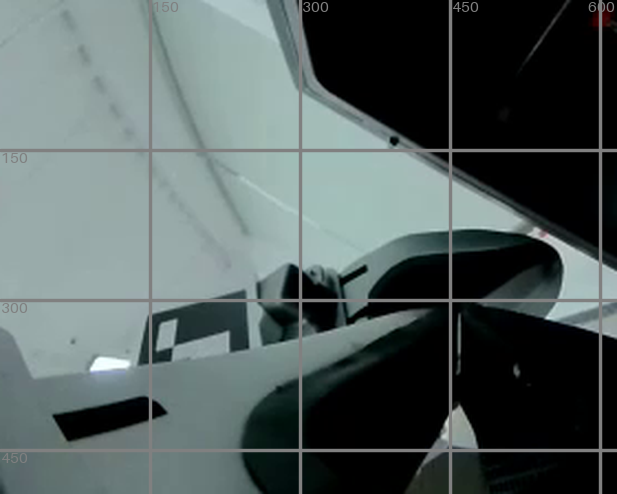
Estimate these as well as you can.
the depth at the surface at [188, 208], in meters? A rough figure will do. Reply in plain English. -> It's about 3.3 m away.
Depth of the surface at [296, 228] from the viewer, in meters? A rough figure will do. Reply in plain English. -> I'd estimate 2.8 m.
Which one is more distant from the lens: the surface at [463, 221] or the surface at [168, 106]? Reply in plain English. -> The surface at [168, 106] sits farther back.
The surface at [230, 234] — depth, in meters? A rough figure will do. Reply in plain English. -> Around 4.1 m.
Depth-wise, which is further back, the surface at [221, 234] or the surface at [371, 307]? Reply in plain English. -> That would be the surface at [221, 234].
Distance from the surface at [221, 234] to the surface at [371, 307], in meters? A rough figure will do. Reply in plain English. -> About 4.0 m.
